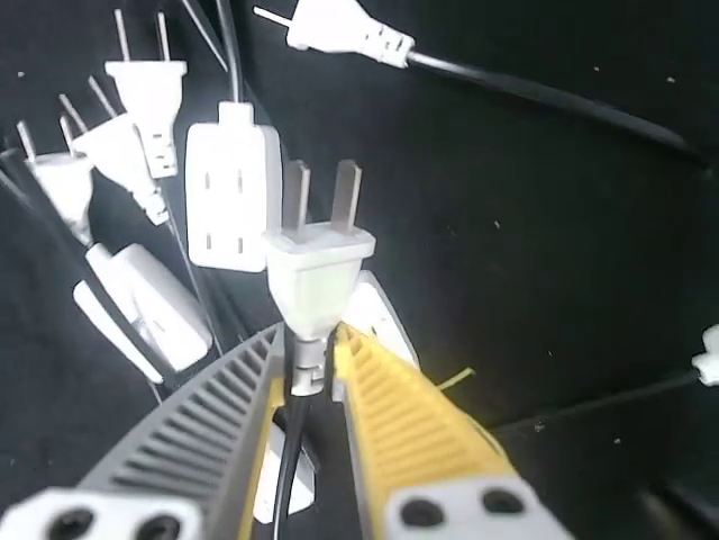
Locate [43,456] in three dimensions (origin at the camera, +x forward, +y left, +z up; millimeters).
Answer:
(247, 146, -93)

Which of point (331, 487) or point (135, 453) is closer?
point (135, 453)

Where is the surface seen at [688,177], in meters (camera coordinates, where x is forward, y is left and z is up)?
(0.189, -0.126, 0.032)

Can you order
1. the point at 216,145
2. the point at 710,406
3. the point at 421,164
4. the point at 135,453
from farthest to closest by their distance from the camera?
the point at 710,406 → the point at 421,164 → the point at 216,145 → the point at 135,453

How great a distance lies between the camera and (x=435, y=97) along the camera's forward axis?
0.18 meters

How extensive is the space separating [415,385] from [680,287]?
15.2 centimetres

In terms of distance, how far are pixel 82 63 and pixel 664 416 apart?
27.4 centimetres

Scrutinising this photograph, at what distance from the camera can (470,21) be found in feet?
0.56

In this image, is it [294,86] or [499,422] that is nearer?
[294,86]

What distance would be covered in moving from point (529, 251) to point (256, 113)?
0.12m

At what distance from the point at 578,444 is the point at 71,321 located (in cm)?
23.0

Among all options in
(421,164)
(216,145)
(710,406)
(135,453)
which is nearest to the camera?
(135,453)

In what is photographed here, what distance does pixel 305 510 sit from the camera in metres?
0.25

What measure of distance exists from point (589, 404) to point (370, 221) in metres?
0.13

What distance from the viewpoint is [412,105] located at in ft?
0.59

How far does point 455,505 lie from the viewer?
74 millimetres

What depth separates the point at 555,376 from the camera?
0.22 metres

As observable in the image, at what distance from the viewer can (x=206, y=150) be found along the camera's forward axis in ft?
0.55

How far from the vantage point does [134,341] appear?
0.19 meters

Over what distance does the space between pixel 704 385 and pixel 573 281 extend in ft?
0.26

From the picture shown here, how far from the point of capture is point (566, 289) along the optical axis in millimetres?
205

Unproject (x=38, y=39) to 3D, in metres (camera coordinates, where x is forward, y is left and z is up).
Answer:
(0.177, 0.107, 0.077)

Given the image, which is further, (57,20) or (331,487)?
(331,487)
